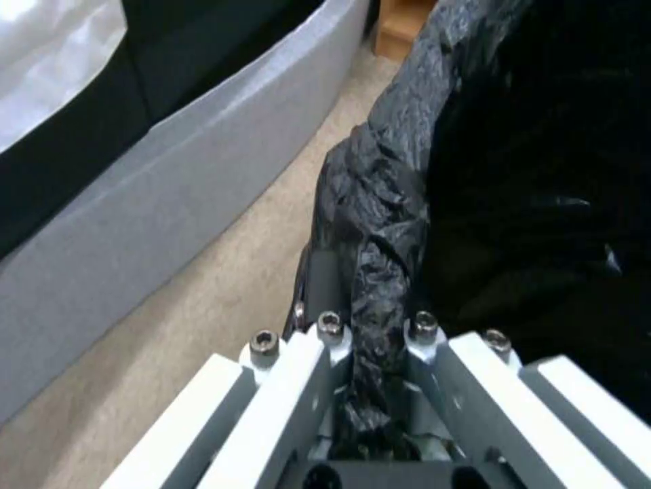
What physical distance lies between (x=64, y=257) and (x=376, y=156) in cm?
43.1

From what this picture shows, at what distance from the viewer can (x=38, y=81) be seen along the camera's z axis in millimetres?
258

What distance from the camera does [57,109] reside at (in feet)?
0.93

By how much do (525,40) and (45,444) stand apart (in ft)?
1.92

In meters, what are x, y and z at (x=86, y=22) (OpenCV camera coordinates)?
(-0.198, -0.136, 0.269)

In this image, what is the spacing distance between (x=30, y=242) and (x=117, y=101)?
149 millimetres

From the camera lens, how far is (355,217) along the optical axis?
0.11 metres

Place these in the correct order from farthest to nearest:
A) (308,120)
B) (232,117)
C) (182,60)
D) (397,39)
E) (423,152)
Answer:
(397,39)
(308,120)
(232,117)
(182,60)
(423,152)

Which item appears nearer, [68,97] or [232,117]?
[68,97]

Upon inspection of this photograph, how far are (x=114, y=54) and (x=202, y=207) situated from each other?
0.690ft

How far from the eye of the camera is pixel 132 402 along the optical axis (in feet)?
1.48

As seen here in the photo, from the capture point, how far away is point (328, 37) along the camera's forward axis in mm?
666

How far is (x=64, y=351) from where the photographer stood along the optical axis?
446 millimetres

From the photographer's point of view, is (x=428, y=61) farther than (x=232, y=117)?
No

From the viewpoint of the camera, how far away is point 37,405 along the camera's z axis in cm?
44.0

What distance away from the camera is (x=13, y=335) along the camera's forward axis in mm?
381

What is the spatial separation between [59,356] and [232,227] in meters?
0.29

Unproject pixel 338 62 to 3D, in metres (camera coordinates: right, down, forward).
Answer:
(0.028, -0.309, 0.749)

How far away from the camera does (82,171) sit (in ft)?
1.24

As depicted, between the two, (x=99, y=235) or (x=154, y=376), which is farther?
(x=154, y=376)

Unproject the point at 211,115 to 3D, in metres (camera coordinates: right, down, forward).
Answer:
(-0.171, -0.144, 0.491)

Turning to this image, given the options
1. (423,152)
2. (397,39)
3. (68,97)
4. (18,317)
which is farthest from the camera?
(397,39)

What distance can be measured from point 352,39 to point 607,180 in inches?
28.44
